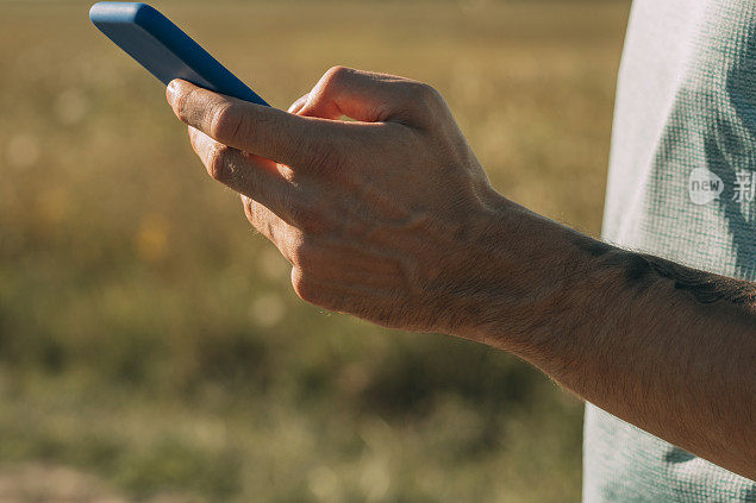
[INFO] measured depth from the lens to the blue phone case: 64.1 cm
